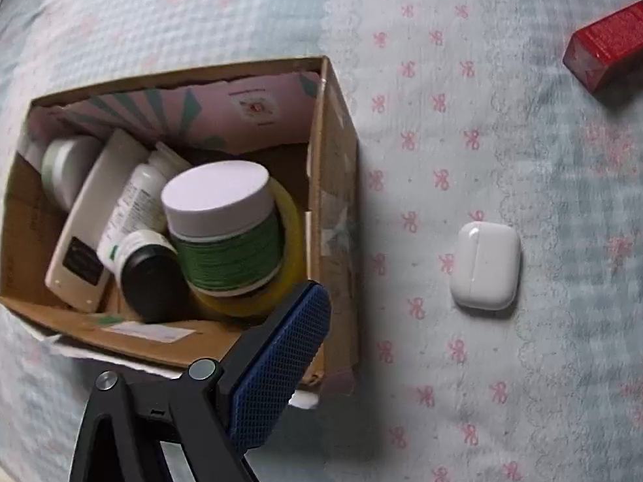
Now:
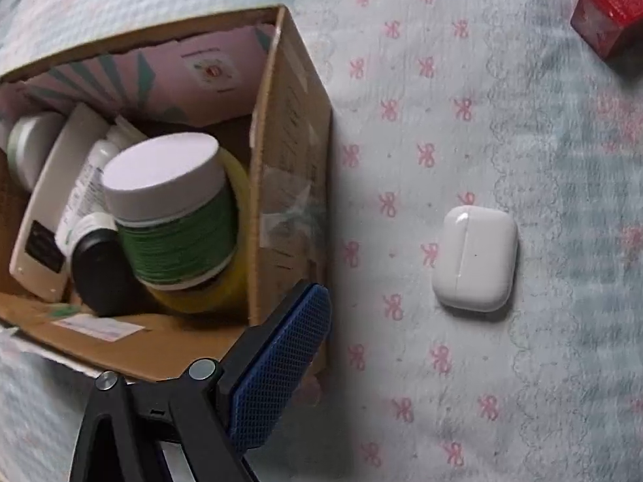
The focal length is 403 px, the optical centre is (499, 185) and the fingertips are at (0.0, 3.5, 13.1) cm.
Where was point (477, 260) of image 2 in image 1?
[488, 267]
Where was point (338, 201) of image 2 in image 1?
[366, 219]
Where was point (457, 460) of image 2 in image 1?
[472, 440]
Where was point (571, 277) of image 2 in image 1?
[566, 280]
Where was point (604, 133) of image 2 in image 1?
[592, 158]
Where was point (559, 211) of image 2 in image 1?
[555, 225]
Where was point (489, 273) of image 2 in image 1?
[497, 278]
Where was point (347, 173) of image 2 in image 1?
[373, 195]
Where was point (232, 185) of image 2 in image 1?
[279, 207]
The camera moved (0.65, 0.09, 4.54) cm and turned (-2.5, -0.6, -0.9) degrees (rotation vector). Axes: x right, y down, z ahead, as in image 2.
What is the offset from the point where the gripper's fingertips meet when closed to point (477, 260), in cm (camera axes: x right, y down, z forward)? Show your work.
Match in image 1: (488, 267)
Lens distortion: small
With the camera's turn undone = (488, 267) rotated by (2.5, 0.6, 0.9) degrees = (491, 249)
Disparity in x = 491 - 477 = 14 px
Pixels from centre = 491 - 499 = -8 px
Depth = (focal length · move right - pixels from centre · move ahead) / disparity = (403 · 0.65 - (-8) · 4.54) / 14 = (261.95 - (-36.32)) / 14 = 298.27 / 14 = 21.3 cm
Right of the camera = (x - centre x) · depth / focal length = (477 - 499) · 21.3 / 403 = -1.2 cm
Down from the camera = (y - centre y) · depth / focal length = (260 - 185) · 21.3 / 403 = 4.0 cm
From the fingertips = (right, down, depth) - fingertips = (-1.2, 4.0, 21.3) - (0.0, 3.5, 13.1) = (-1.2, 0.5, 8.2) cm
Between the fingers? no
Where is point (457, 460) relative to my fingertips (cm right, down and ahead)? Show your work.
Match in image 1: (472, 440)
Lens distortion: too large to triangulate
Estimated depth ≈ 19.2 cm
Right of the camera ≈ -2.4 cm
Down from the camera ≈ 15.9 cm
From the fingertips = (right, down, depth) - fingertips = (-2.4, 15.9, 19.2) - (0.0, 3.5, 13.1) = (-2.4, 12.4, 6.1) cm
Between the fingers? no
